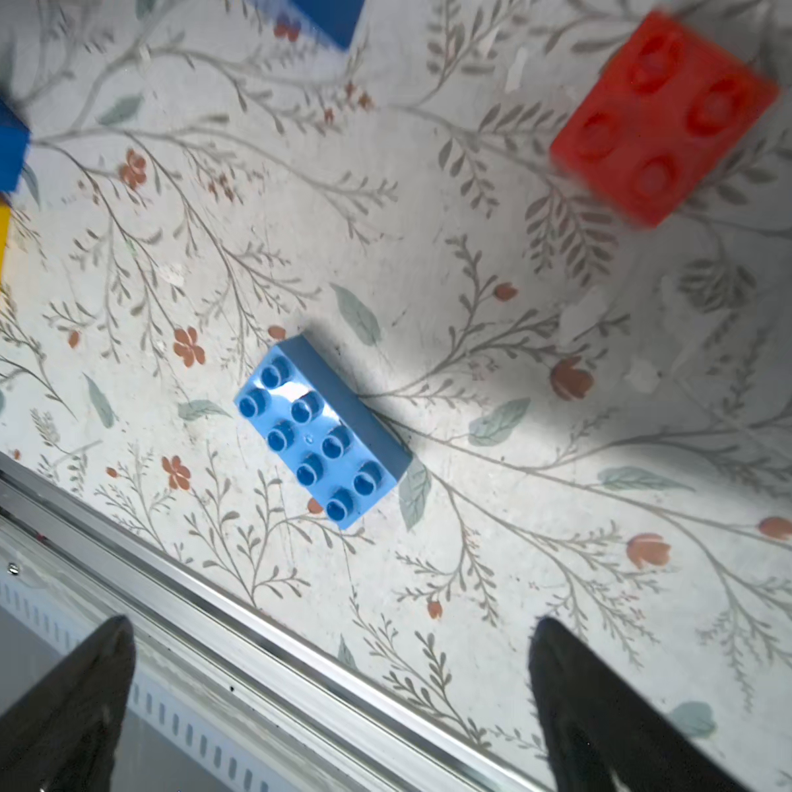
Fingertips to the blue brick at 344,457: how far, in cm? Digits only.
6.8
